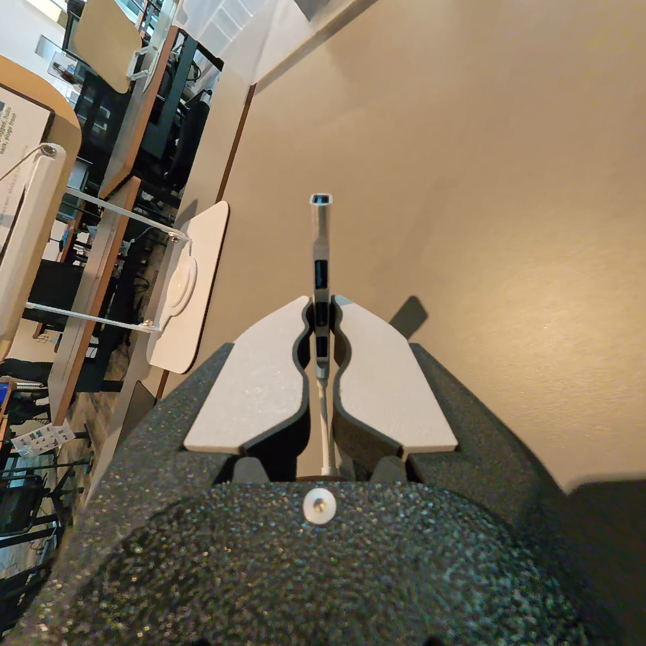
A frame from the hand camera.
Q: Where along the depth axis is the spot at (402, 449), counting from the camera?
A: Close to 6.2 cm.
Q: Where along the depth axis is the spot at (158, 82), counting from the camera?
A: Close to 130.9 cm.
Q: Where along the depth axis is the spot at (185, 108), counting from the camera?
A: Close to 193.5 cm.
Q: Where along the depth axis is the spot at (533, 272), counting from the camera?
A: Close to 11.9 cm.
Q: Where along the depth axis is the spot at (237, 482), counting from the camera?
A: Close to 5.6 cm.
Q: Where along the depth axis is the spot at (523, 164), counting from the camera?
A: Close to 13.1 cm.
